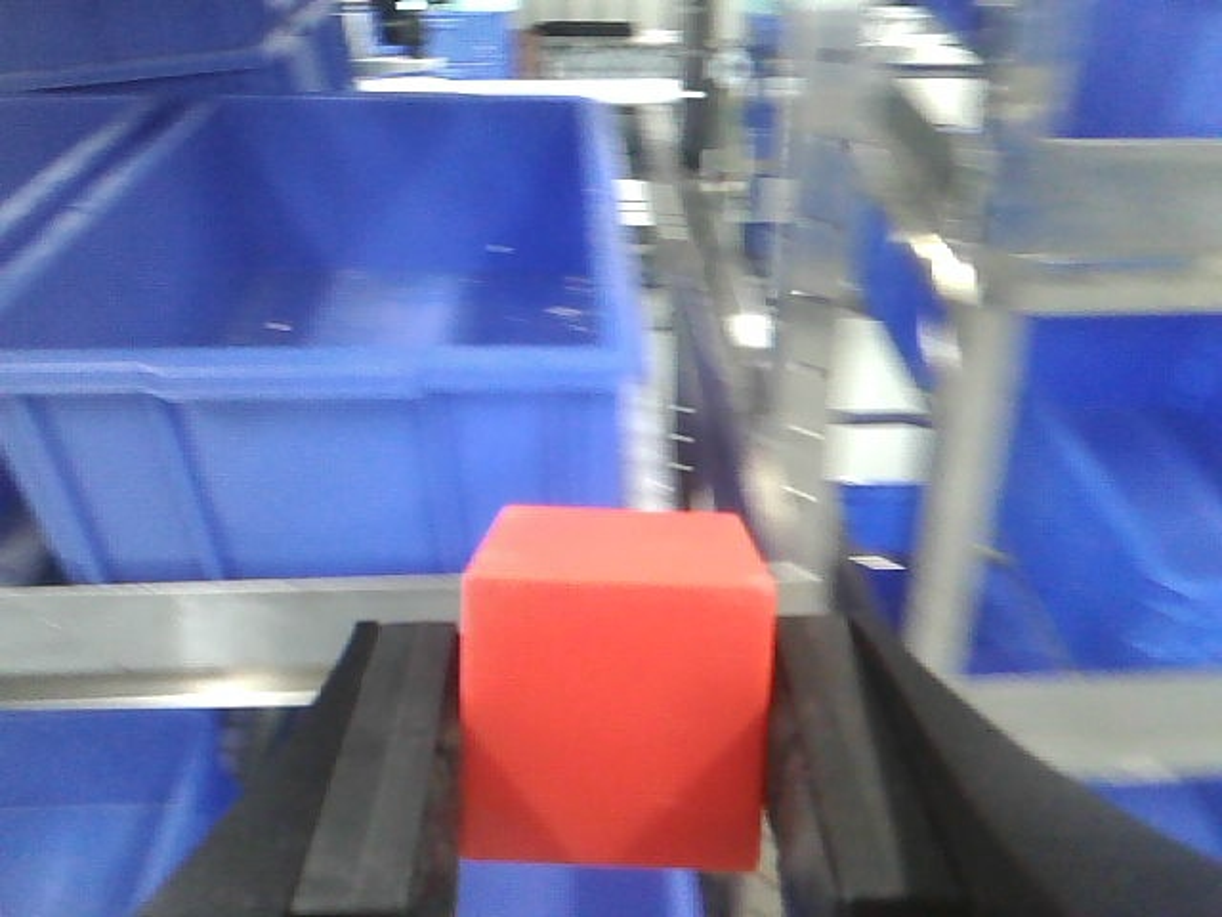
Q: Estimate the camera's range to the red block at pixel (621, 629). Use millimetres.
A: Approx. 99 millimetres
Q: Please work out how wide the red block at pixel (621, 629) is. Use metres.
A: Approx. 0.033 metres
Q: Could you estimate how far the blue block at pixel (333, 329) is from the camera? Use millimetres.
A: Approx. 818 millimetres
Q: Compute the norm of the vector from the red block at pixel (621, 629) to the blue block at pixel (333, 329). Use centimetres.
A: Approx. 76.5 centimetres
